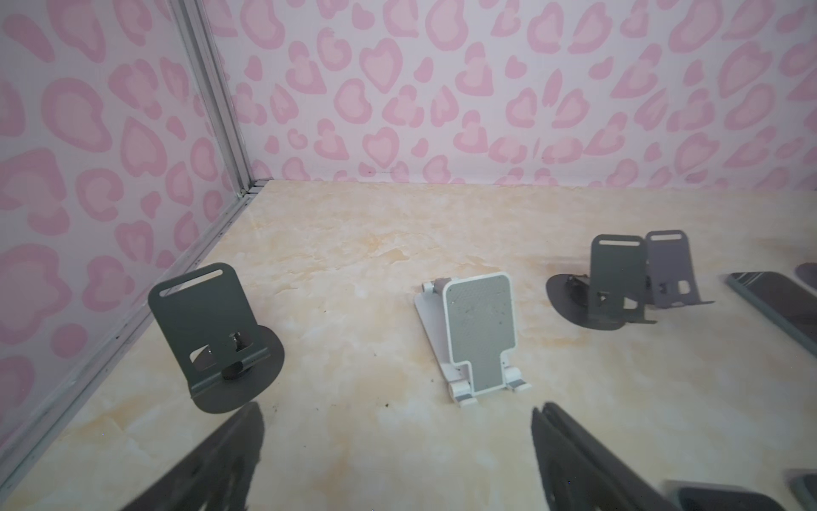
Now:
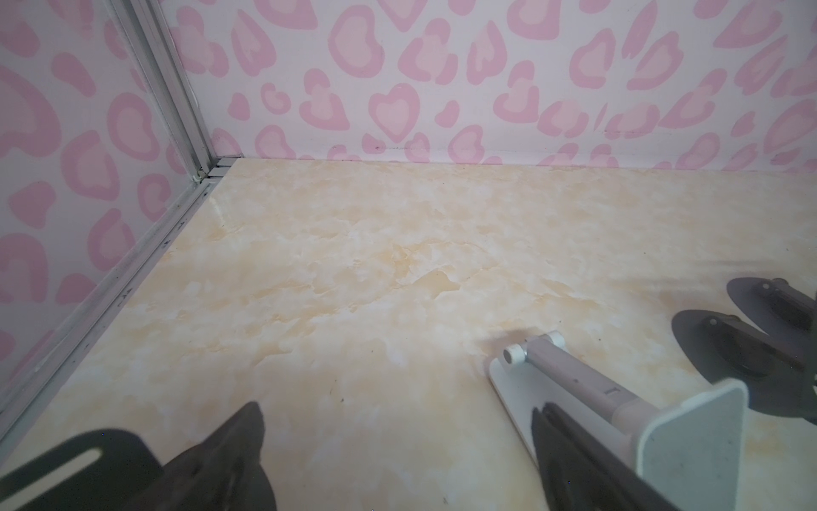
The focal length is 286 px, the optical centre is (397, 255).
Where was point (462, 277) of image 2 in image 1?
[412, 253]
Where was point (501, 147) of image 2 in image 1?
[463, 170]
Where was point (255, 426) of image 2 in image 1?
on the gripper
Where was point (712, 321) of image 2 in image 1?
[570, 278]
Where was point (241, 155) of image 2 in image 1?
[272, 178]
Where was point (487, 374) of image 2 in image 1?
[413, 302]
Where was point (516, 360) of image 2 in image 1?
[427, 290]
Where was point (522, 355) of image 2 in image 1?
[431, 287]
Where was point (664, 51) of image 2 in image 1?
[574, 101]
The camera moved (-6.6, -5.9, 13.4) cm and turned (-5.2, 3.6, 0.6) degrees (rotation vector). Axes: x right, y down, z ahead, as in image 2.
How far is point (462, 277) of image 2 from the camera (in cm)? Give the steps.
In image 1: (412, 253)
Lens distortion: small
Corrected for the turn = (412, 253) rotated by (5.2, -3.6, -0.6) degrees = (394, 227)
Parallax in x = 394 − 462 = -68 px
Pixels from centre = 394 − 397 = -3 px
Depth = (focal length × move right − pixels from centre × move ahead) / parallax = (286 × (-6.6) − (-3) × 13.4) / (-68) = (-1887.6 − (-40.2)) / (-68) = -1847.4 / (-68) = 27.2 cm
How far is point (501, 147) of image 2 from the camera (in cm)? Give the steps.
In image 1: (463, 170)
Lens distortion: small
Corrected for the turn = (463, 170) rotated by (5.2, -3.6, -0.6) degrees = (445, 142)
Parallax in x = 445 − 501 = -56 px
Pixels from centre = 445 − 397 = 48 px
Depth = (focal length × move right − pixels from centre × move ahead) / parallax = (286 × (-6.6) − 48 × 13.4) / (-56) = (-1887.6 − 643.2) / (-56) = -2530.8 / (-56) = 45.2 cm
